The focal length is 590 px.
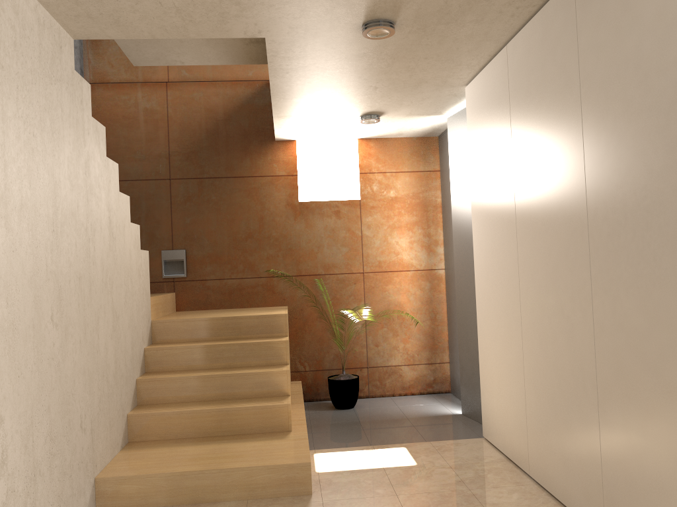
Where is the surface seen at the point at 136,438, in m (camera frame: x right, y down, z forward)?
(-1.30, 1.19, 3.77)

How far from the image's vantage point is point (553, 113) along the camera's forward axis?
2.84 meters

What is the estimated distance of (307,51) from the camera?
3.39 meters

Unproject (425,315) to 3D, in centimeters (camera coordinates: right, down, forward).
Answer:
(85, 61, 573)

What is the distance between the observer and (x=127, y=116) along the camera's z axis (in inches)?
218

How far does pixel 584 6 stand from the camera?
2.51 metres

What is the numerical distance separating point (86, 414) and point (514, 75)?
116 inches

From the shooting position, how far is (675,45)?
1946 millimetres

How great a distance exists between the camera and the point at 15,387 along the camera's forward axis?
7.45ft

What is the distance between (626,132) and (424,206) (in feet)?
11.6

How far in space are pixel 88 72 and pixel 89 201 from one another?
2.99m

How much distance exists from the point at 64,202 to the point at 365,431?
2787mm

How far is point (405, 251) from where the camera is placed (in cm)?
573

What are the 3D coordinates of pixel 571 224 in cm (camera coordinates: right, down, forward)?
(108, -13, 271)

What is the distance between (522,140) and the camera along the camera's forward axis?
322 centimetres

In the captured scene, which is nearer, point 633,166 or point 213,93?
point 633,166

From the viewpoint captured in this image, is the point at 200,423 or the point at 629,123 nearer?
the point at 629,123

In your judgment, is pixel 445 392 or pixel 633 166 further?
pixel 445 392

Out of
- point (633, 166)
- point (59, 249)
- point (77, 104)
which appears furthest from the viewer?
point (77, 104)

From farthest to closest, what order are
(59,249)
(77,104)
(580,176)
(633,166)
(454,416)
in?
1. (454,416)
2. (77,104)
3. (59,249)
4. (580,176)
5. (633,166)

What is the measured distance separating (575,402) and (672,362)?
2.57ft

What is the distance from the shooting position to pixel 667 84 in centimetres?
199

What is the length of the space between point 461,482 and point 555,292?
1.23 metres
